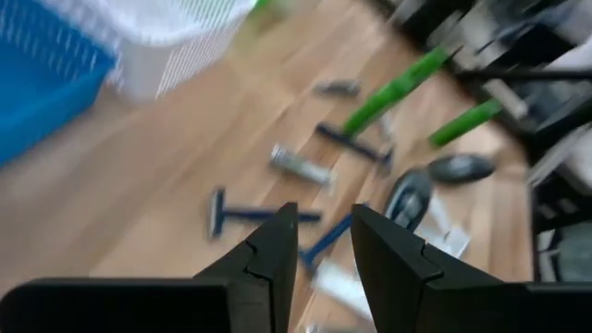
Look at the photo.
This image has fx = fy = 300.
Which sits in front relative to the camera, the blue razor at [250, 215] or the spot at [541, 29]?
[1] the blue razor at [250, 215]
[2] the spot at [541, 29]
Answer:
1
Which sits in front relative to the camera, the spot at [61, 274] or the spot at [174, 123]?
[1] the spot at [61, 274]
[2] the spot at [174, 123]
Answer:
1
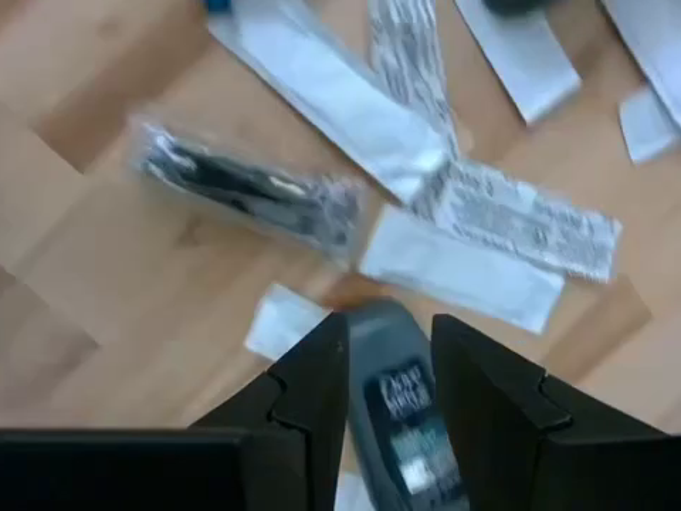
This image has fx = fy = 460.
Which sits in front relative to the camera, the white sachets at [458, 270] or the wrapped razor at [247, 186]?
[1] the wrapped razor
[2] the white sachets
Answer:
1
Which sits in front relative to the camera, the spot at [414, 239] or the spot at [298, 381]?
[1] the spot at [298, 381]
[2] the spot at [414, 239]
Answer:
1
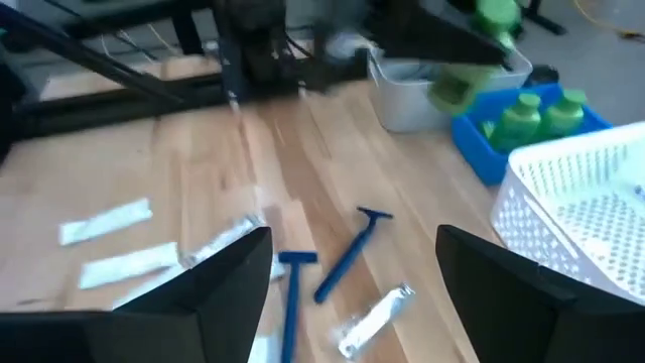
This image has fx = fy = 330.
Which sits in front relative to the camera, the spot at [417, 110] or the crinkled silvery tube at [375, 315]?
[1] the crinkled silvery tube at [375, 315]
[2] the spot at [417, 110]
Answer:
1
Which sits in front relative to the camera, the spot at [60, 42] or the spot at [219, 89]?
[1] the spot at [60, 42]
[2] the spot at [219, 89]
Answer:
1
